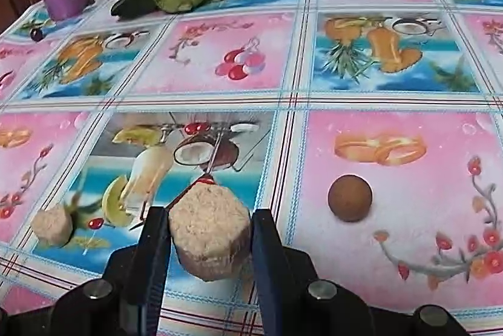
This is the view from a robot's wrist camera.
### Hey, the place where the larger tan chunk seen at (210, 236) is: how would the round brown fruit seen at (348, 196) have to move to get there, in the camera's left/right, up/down and forward/back? I need it in centimetres.
Left 6.3 cm, down 0.0 cm, back 5.1 cm

### is the larger tan chunk narrow enough for a gripper opening of 5 cm?
Yes

